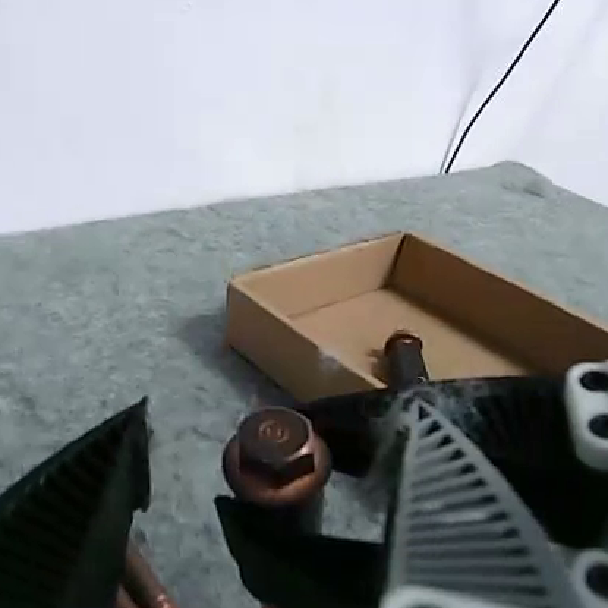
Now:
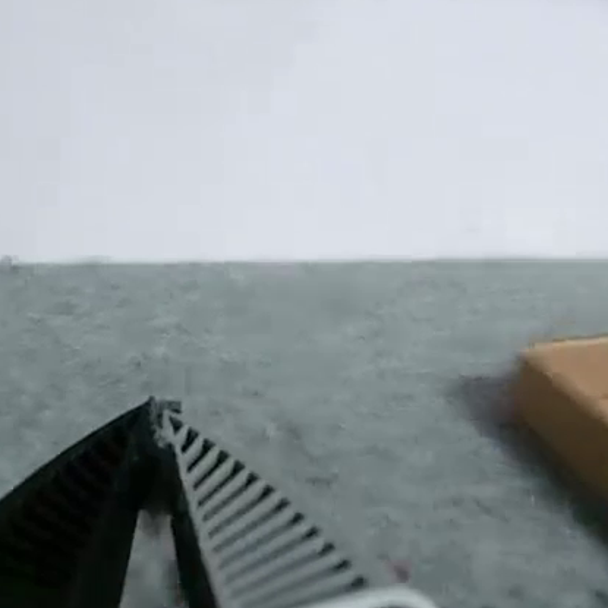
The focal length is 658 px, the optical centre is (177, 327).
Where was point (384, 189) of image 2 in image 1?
[102, 147]
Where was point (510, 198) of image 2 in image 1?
[220, 142]
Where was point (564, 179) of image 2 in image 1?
[263, 119]
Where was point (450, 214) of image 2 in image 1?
[170, 164]
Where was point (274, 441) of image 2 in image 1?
[8, 417]
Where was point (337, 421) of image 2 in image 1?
[72, 383]
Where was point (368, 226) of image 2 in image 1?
[95, 185]
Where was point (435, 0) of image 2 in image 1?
out of view
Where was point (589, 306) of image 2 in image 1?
[297, 232]
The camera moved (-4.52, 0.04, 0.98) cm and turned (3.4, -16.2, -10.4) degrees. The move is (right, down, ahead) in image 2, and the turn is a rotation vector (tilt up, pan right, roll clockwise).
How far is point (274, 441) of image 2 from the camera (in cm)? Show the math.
In image 1: (8, 417)
Lens distortion: small
Without the rotation = (8, 417) rotated by (-3.4, 16.2, 10.4) degrees = (180, 439)
Parallax in x = 180 - 274 = -94 px
Pixels from centre = 180 - 177 = 3 px
Depth = (focal length * move right - pixels from centre * move ahead) / parallax = (658 * (-4.52) - 3 * 0.98) / (-94) = (-2974.16 - 2.94) / (-94) = -2977.1 / (-94) = 31.7 cm
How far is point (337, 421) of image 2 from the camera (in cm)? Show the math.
In image 1: (72, 383)
Lens distortion: small
Without the rotation = (72, 383) rotated by (-3.4, 16.2, 10.4) degrees = (246, 419)
Parallax in x = 246 - 337 = -91 px
Pixels from centre = 246 - 177 = 69 px
Depth = (focal length * move right - pixels from centre * move ahead) / parallax = (658 * (-4.52) - 69 * 0.98) / (-91) = (-2974.16 - 67.62) / (-91) = -3041.78 / (-91) = 33.4 cm
